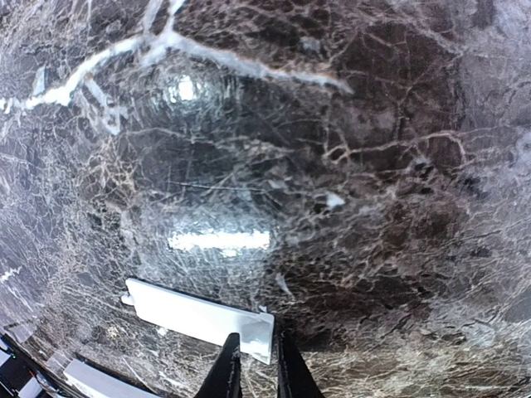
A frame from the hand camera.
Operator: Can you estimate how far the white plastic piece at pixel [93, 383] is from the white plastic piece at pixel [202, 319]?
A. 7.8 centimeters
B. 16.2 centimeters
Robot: B. 16.2 centimeters
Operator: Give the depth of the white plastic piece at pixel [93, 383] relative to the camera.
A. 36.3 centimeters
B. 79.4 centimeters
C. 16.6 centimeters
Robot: C. 16.6 centimeters
